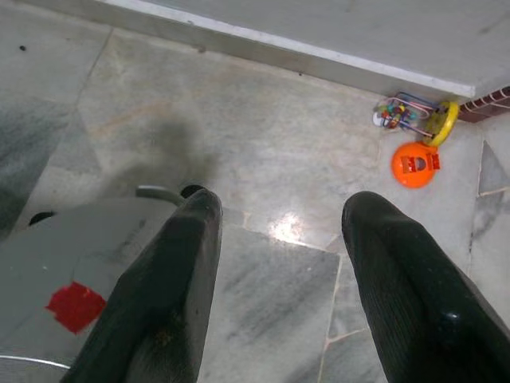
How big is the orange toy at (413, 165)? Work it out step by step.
Physical size ≈ 9.1 cm
Opposite edges: (391, 165), (439, 165)
Size in pixels = 439 − 391 = 48 px
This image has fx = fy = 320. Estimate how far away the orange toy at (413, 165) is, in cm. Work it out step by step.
Distance from the camera = focal length × physical size ÷ size in pixels = 320 × 9.1 ÷ 48 = 60.7 cm
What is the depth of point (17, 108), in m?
0.64
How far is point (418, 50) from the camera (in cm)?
49.4
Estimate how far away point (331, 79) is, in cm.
63.8
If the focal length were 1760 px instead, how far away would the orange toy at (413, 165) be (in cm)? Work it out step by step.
Distance from the camera = focal length × physical size ÷ size in pixels = 1760 × 9.1 ÷ 48 = 333.7 cm
